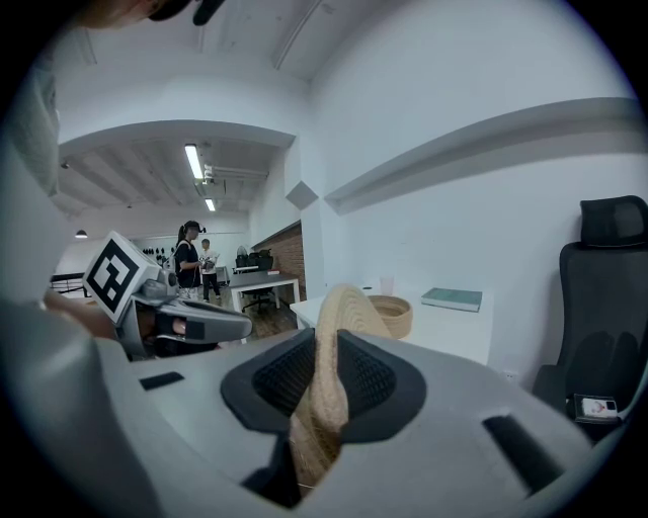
the surface at (247, 191) distance to camera (cm)	425.4
3D distance between the surface at (408, 240) and the surface at (298, 180) (cm)	96.9
real distance the surface at (247, 191) to the surface at (309, 134) (cm)	391.6
further back: the surface at (221, 257) or the surface at (309, 134)	surface at (221, 257)
more distant: the surface at (298, 180) or the surface at (390, 185)	surface at (298, 180)
the surface at (408, 240) depth (from camera) (cm)	81.2
depth reading for the surface at (423, 255) (cm)	74.4
